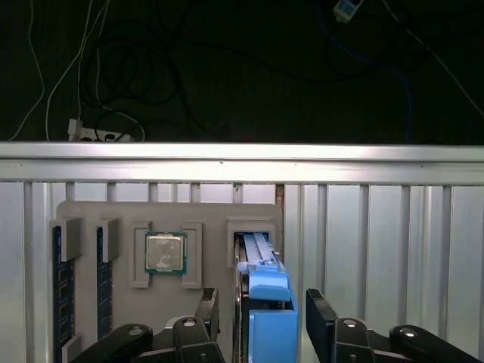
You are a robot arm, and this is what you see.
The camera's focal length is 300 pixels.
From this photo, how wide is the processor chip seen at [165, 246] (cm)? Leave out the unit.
3.5
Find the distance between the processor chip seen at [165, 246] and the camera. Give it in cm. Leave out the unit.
26.3
